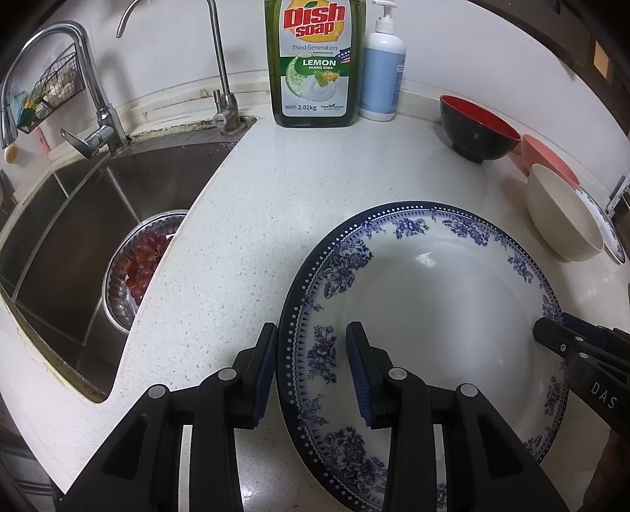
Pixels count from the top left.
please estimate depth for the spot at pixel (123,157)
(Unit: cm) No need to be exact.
Somewhere near 29 centimeters.
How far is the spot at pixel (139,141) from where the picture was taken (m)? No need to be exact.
The camera is 0.31 meters from the spot at pixel (139,141).
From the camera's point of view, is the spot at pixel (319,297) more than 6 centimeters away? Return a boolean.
true
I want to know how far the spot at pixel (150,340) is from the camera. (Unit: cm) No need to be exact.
Roughly 12 centimeters from the viewpoint.
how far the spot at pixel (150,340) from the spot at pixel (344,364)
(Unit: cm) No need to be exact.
I get 11 centimeters.
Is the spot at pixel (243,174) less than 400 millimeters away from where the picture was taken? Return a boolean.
true
